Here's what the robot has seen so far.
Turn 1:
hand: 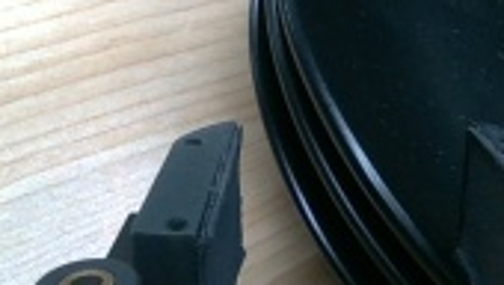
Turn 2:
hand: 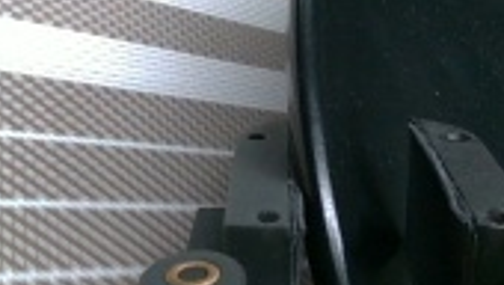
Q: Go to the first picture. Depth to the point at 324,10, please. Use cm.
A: 15.4 cm.
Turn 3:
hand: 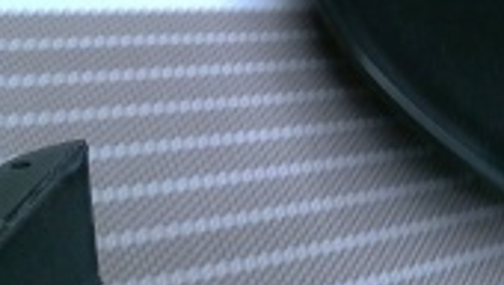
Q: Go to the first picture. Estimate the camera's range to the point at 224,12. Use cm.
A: 18.6 cm.
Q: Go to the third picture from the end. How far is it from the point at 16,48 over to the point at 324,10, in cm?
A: 7.6 cm.
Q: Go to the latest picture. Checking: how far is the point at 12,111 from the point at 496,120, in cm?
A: 15.7 cm.
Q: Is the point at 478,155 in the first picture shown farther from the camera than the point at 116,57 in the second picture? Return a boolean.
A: False
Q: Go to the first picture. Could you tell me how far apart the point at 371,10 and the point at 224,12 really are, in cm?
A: 4.4 cm.
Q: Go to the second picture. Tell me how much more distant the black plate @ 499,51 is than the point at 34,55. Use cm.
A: 6.1 cm.
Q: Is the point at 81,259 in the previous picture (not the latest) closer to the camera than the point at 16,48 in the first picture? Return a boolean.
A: True
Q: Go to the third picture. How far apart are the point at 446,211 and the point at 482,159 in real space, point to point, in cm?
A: 2.8 cm.
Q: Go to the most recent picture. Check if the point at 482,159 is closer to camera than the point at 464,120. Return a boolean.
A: True
